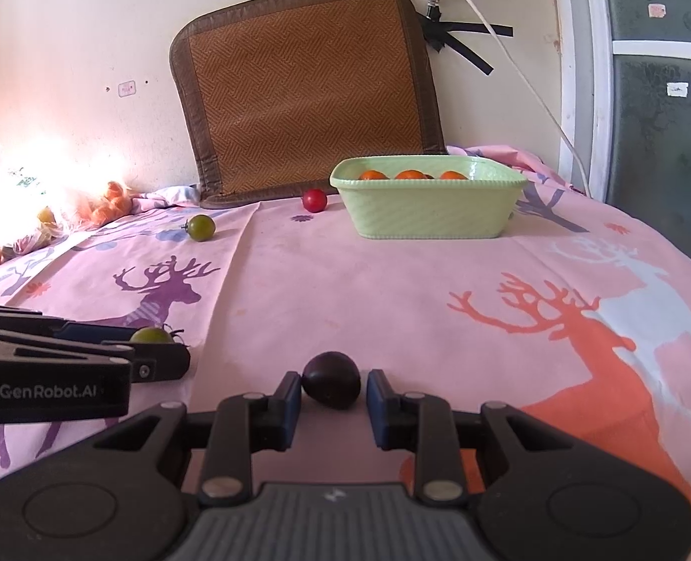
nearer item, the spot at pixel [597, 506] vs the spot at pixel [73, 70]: the spot at pixel [597, 506]
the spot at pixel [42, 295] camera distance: 266 mm
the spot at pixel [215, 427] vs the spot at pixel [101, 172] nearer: the spot at pixel [215, 427]
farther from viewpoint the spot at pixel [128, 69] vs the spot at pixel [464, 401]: the spot at pixel [128, 69]
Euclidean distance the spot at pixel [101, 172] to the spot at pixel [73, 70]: 202 mm
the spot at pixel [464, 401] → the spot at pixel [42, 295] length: 358 mm
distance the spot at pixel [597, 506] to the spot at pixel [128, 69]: 686 mm
